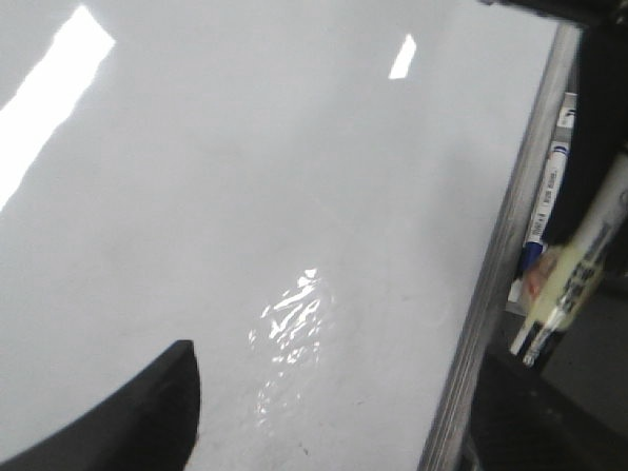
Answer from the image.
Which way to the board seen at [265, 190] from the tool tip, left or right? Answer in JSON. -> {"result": "left"}
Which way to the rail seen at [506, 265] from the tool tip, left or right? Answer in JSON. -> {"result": "right"}
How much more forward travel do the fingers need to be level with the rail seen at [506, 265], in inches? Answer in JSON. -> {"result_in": 7.1}
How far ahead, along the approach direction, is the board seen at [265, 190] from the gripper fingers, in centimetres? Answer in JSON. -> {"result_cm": 15.7}
